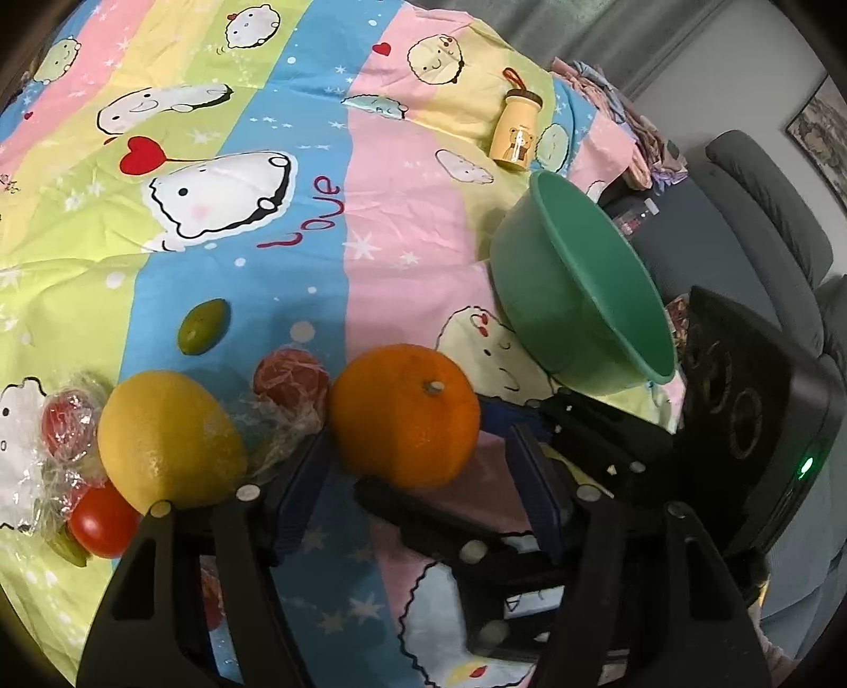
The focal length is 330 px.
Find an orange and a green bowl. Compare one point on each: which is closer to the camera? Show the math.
Orange: pixel (404, 409), depth ≈ 11.4 cm
Green bowl: pixel (577, 297), depth ≈ 17.2 cm
Compare the depths: 11.4 < 17.2
Closer to the camera: orange
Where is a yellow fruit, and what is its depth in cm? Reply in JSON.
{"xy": [169, 443], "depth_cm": 7.0}
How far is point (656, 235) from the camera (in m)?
0.593
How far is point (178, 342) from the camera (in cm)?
11.9
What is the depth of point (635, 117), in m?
0.528
